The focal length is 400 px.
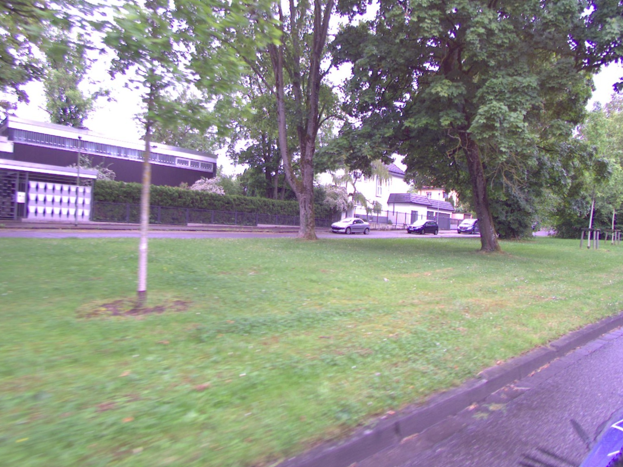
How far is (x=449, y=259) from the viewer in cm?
1283

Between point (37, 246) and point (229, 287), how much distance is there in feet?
21.9

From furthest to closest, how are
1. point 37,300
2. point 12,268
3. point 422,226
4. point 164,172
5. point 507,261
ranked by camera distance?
point 422,226
point 164,172
point 507,261
point 12,268
point 37,300

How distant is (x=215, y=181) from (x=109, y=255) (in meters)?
23.0

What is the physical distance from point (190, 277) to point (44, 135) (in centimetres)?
2665

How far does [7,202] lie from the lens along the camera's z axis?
20874 millimetres

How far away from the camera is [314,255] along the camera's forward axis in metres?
12.0

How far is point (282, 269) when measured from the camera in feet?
27.8

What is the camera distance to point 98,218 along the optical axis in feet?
79.2

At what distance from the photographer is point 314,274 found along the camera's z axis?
26.4ft

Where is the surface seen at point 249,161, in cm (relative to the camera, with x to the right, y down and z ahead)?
(-595, -667, 3833)

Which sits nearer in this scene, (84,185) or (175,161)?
(84,185)

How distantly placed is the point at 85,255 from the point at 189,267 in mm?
2882

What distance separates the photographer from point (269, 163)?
115ft

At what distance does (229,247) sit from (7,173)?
70.9ft

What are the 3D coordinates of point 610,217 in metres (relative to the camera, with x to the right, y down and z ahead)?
(27.19, -1.40, 37.53)

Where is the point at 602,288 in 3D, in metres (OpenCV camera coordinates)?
(6.24, 1.13, 8.86)

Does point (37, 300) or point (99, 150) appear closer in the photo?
point (37, 300)

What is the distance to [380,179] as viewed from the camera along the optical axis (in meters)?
48.4

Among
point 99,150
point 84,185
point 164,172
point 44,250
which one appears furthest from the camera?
point 164,172

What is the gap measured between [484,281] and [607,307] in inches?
97.1

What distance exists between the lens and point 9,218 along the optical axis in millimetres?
22329

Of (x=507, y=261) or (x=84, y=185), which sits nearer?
(x=507, y=261)
